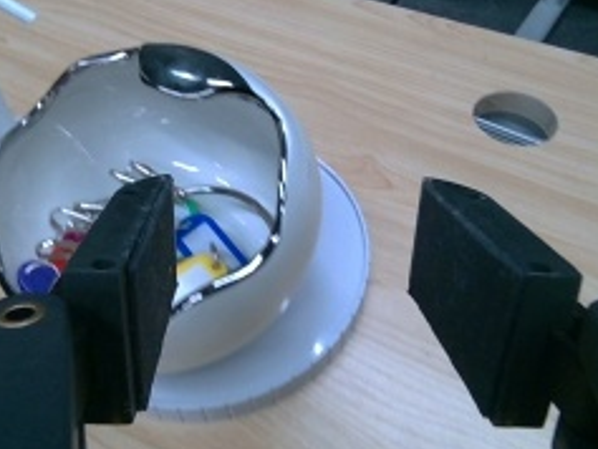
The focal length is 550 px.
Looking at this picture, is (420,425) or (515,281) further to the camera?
(420,425)

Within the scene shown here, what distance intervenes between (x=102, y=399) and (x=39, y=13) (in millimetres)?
450

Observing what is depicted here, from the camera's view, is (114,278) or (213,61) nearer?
(114,278)

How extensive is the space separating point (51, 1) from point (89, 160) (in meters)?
0.271

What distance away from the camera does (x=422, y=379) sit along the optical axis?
249 mm

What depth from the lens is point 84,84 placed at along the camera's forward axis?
0.750ft

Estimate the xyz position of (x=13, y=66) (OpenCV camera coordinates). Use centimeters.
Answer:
(-21.5, -11.9, 39.0)

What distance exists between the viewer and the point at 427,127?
34.5 centimetres

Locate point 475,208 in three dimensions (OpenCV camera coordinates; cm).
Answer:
(2.9, -0.3, 9.3)

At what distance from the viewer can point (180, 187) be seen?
26.2 centimetres

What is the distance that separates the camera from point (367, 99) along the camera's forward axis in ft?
1.181

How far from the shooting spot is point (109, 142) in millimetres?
255

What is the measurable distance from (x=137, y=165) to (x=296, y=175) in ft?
0.353

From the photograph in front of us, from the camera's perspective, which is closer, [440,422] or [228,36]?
[440,422]

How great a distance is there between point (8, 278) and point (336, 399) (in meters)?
0.145

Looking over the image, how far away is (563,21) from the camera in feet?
4.969

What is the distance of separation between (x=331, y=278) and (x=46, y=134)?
0.146 meters

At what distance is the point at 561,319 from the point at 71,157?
225mm

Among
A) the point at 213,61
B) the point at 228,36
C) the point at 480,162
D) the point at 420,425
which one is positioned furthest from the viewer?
the point at 228,36

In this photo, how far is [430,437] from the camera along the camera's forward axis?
0.235 metres

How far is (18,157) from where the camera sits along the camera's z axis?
0.222 metres

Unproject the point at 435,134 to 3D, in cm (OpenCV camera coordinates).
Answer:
(8.2, -5.5, 34.0)

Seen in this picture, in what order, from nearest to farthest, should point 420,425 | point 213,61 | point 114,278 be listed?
point 114,278 < point 213,61 < point 420,425
